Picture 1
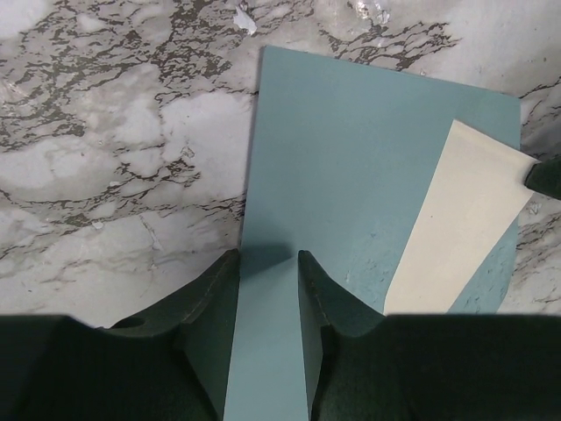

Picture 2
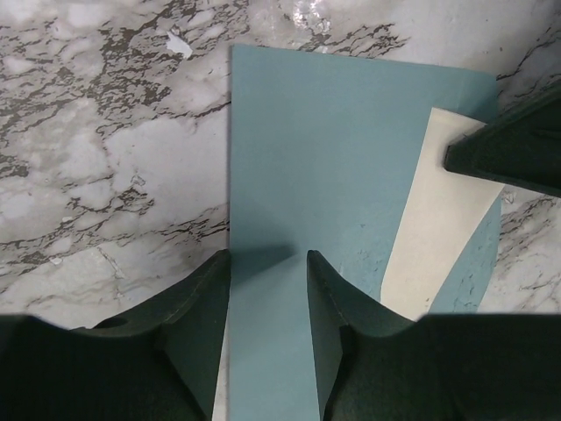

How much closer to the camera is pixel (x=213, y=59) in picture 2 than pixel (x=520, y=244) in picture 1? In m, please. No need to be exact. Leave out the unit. 0.09
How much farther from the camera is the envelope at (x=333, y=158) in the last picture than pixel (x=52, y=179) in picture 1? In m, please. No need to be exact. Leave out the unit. 0.03
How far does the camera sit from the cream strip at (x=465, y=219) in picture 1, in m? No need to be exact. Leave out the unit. 0.19
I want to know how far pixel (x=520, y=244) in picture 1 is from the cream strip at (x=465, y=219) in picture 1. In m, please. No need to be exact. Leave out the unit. 0.06
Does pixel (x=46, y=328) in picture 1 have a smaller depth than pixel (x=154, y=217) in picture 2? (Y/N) Y
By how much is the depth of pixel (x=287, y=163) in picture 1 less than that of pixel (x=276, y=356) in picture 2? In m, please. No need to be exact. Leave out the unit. 0.04
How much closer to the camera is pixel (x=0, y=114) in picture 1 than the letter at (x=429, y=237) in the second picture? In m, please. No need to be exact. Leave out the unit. 0.08
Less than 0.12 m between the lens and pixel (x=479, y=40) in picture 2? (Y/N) N
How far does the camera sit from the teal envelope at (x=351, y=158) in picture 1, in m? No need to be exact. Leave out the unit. 0.15
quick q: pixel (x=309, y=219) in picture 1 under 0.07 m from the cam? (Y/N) N
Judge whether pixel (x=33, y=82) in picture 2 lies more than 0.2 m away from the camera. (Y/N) N
